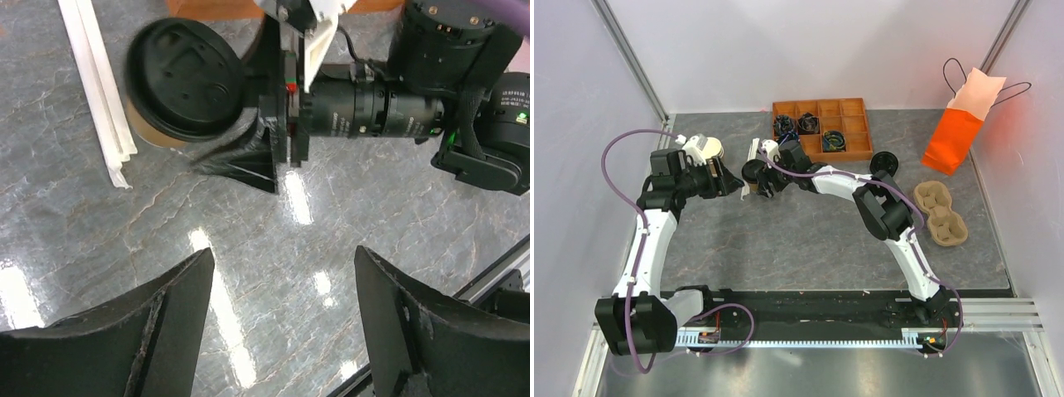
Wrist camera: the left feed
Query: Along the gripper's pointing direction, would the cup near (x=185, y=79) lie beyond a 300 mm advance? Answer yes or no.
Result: no
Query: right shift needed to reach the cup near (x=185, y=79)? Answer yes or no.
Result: no
